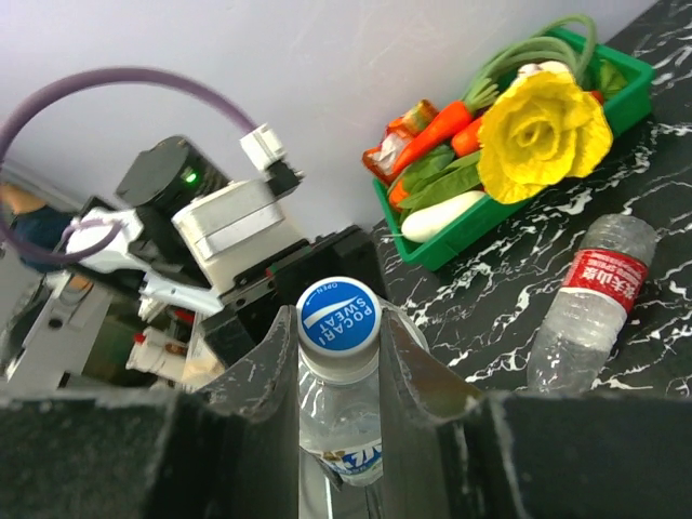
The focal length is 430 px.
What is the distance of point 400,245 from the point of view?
628 millimetres

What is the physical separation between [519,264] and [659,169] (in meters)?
0.184

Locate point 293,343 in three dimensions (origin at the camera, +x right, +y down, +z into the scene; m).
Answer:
(-0.015, 0.021, 0.111)

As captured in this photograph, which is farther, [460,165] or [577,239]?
[460,165]

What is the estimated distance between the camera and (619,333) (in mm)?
418

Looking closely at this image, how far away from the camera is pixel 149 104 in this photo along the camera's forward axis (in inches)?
26.39

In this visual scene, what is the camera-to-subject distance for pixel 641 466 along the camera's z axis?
3.1 cm

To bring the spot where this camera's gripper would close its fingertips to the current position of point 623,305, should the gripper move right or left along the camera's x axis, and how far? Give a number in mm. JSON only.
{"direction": "right", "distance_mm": 258}

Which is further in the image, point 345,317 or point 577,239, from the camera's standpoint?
point 577,239

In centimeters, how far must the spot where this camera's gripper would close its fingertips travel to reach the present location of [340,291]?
1.7

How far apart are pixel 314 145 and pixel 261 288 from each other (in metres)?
0.557

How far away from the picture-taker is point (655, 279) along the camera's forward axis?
0.419 meters

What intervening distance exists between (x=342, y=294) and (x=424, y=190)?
528mm

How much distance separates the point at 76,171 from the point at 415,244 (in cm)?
59.9

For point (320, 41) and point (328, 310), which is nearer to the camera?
point (328, 310)

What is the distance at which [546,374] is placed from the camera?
39.2cm

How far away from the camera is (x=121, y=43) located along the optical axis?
60.8 centimetres

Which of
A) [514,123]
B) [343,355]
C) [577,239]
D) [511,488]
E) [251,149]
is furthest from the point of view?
[577,239]

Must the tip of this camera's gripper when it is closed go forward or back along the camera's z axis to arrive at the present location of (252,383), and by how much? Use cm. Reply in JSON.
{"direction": "back", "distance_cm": 6.7}

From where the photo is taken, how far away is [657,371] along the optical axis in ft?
1.247

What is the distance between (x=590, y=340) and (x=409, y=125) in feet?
1.411

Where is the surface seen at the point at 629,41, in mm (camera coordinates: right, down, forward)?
(400, -318, 599)

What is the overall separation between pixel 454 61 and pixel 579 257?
0.410 meters

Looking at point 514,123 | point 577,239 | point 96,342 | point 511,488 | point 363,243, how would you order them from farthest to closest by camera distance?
point 96,342 > point 577,239 > point 514,123 > point 363,243 > point 511,488

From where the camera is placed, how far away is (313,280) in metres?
0.249

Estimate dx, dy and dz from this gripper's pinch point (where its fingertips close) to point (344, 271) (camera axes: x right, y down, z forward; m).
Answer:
(-0.002, -0.015, 0.096)

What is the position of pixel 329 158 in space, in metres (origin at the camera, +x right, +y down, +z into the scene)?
(-0.038, -0.191, 0.768)
